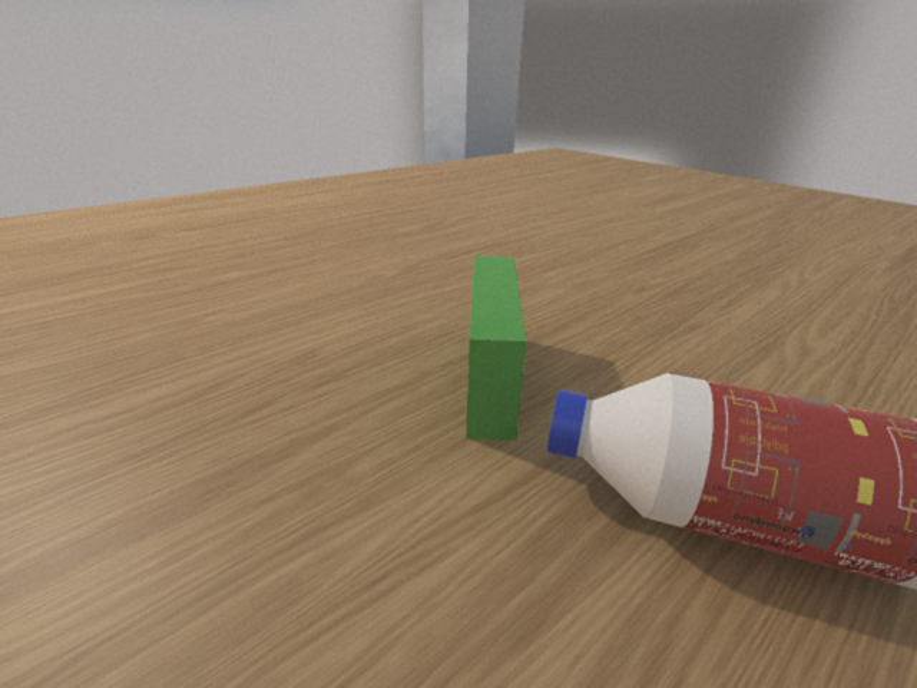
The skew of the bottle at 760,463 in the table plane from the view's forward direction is 72 deg.
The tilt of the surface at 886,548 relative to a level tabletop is 85 deg.
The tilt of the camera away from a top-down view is 59 deg.
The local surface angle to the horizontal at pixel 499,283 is 0 deg.
